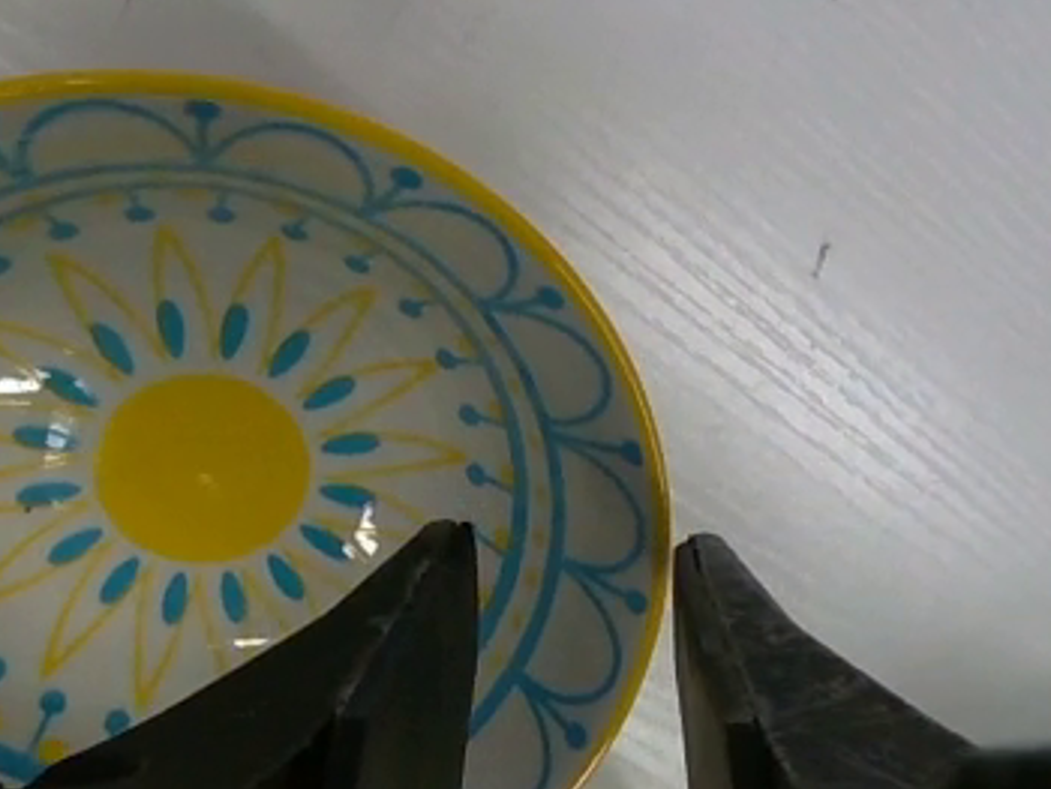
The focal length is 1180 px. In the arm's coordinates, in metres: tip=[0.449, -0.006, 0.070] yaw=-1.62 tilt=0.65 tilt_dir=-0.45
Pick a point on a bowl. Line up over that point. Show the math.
Bowl: pixel (196, 466)
Spot straight below the gripper: (554, 511)
Gap right in the picture ≈ -0.048 m
Gap up in the picture ≈ 0.001 m
Picture right, in the arm's axes = (cos(yaw), sin(yaw)) = (cos(-1.62), sin(-1.62)) = (-0.049, -0.999)
Picture up, in the arm's axes = (-sin(yaw), cos(yaw)) = (0.999, -0.049)
Move = gap right * picture right + gap up * picture up = -0.048 * (-0.049, -0.999) + 0.001 * (0.999, -0.049) = (0.003, 0.048) m
Target = tip + move = (0.449, -0.006) + (0.003, 0.048) = (0.452, 0.042) m
Distance to move = sqrt(0.003^2 + 0.048^2) = 0.048 m
Already lined up (within 0.02 m)? 0.048 >= 0.02, so no
